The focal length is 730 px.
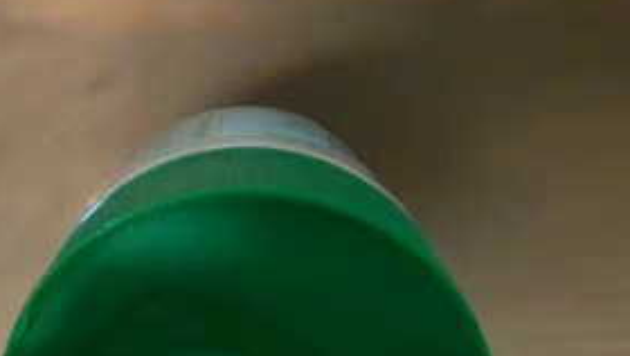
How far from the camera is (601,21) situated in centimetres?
21.6

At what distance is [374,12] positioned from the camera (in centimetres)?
22.0

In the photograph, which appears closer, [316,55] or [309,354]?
[309,354]

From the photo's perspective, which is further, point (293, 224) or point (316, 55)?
point (316, 55)

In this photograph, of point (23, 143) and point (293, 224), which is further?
point (23, 143)

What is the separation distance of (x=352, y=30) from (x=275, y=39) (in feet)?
0.075

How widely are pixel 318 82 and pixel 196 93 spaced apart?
0.036 m

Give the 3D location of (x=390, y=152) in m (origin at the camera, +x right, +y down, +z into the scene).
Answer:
(0.021, -0.007, 0.212)

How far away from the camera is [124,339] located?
0.261 ft

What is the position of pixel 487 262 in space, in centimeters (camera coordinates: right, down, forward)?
(4.6, 2.3, 20.5)

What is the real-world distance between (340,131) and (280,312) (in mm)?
136

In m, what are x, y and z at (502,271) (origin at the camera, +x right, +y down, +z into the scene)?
(0.050, 0.025, 0.204)

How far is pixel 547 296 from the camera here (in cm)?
20.3

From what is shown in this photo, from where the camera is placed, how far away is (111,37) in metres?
0.223

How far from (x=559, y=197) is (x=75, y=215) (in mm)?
138

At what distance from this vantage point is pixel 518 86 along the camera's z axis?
0.213 metres

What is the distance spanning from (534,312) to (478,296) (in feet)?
0.049

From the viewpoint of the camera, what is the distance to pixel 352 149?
0.212 metres

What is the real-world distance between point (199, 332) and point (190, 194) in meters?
0.015

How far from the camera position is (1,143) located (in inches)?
8.59

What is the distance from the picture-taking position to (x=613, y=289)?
0.202 meters
